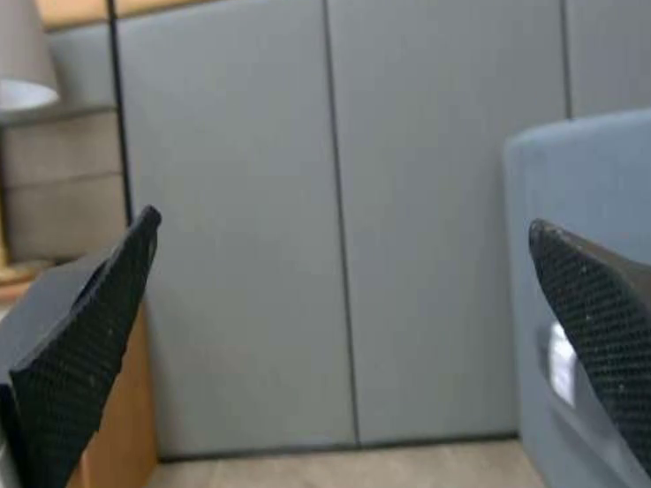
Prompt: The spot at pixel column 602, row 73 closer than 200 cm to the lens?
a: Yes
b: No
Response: a

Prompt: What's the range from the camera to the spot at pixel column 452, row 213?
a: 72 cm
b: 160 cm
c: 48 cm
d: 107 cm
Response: d

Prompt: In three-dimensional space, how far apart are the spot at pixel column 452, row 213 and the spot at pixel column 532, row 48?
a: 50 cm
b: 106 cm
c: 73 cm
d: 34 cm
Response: d

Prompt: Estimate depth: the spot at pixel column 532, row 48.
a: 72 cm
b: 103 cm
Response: b

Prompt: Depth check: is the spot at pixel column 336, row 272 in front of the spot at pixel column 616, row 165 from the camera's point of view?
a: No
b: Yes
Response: a

